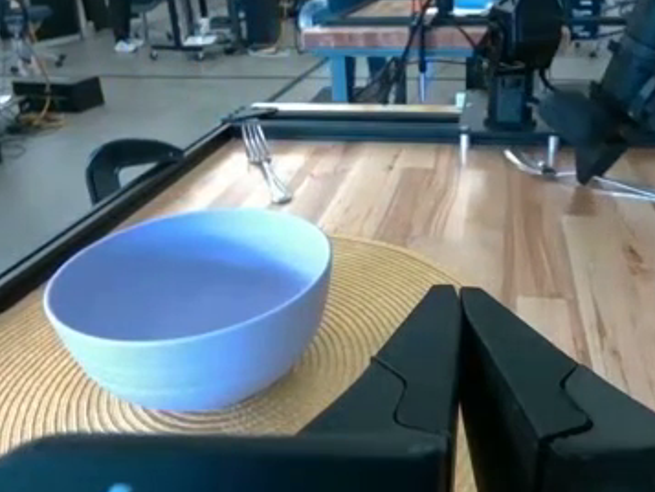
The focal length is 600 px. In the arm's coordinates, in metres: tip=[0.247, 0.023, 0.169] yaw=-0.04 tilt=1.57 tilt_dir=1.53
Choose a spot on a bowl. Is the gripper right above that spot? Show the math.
Bowl: at (184, 303)
Spot straight below the gripper: below the image
Offset right in the image ≈ -0.167 m
Offset up in the image ≈ 0.256 m
Image right, in the arm's axes = (cos(yaw), sin(yaw)) = (cos(-0.04), sin(-0.04)) = (0.999, -0.040)
Image up, in the arm's axes = (-sin(yaw), cos(yaw)) = (0.040, 0.999)
Move = offset right × image right + offset up × image up = -0.167 × (0.999, -0.040) + 0.256 × (0.040, 0.999) = (-0.157, 0.262) m
Target = tip + move = (0.247, 0.023) + (-0.157, 0.262) = (0.090, 0.285) m
Distance to move = √((-0.157)² + 0.262²) = 0.305 m
Lined up (within 0.02 m)? 0.305 ≥ 0.02, so no
